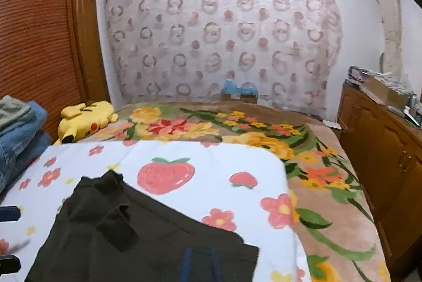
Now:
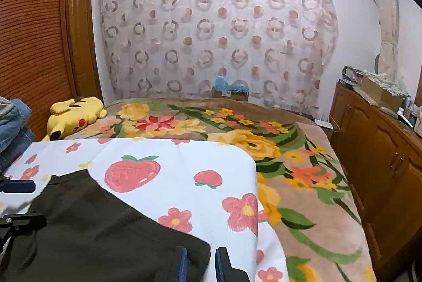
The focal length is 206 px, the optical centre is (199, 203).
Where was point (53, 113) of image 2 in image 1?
[64, 117]
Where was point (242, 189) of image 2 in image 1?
[276, 190]
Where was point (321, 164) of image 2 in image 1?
[333, 164]
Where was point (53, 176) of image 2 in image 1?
[83, 178]
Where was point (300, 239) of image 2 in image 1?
[318, 238]
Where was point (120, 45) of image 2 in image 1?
[127, 49]
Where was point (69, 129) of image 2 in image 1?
[81, 133]
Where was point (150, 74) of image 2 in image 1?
[158, 78]
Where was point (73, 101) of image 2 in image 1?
[83, 105]
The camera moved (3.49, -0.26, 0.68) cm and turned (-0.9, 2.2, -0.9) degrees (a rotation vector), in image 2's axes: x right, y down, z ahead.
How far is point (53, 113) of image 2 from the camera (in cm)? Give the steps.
In image 1: (64, 117)
Lens distortion: too large to triangulate
Depth ~ 81.4 cm
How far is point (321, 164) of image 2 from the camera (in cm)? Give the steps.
In image 1: (333, 164)
Lens distortion: too large to triangulate
Depth ~ 72.2 cm
